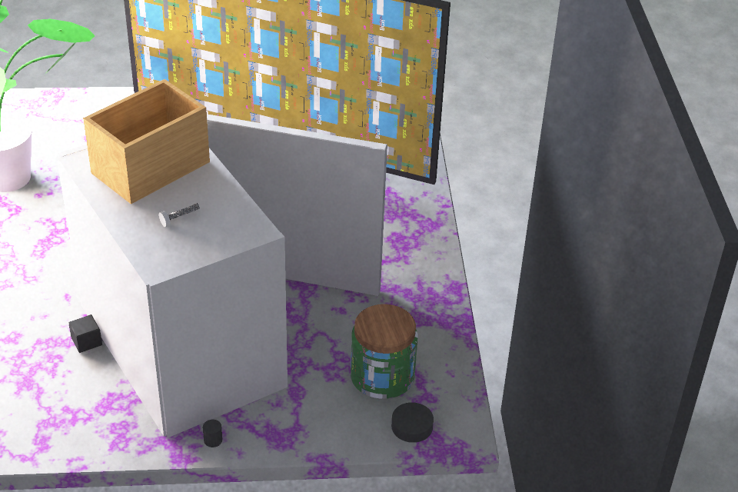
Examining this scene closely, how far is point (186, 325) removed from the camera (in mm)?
1564

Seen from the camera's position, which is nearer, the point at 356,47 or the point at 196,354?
the point at 196,354

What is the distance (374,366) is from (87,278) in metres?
0.411

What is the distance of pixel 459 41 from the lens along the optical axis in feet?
13.329

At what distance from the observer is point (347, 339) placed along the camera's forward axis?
181.3 centimetres

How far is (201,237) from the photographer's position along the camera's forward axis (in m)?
1.559

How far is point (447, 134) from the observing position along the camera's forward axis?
369.4 centimetres

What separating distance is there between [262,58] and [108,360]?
1.635ft

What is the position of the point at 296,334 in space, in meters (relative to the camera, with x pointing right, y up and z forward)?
(-0.102, -0.124, 1.818)

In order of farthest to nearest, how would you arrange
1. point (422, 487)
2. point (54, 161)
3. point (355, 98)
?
point (422, 487) → point (54, 161) → point (355, 98)

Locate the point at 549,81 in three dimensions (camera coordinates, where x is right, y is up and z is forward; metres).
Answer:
(0.323, 0.295, 2.316)

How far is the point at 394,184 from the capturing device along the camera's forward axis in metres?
2.075

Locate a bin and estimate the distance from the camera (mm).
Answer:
[152, 150], 1582 mm

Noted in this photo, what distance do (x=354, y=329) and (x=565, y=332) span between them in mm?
635

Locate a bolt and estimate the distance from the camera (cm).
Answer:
[177,214], 157.3 cm

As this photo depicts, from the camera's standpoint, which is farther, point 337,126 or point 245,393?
point 337,126

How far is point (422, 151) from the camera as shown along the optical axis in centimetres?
191.7

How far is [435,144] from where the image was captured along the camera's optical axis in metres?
1.901

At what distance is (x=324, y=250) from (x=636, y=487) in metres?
0.548
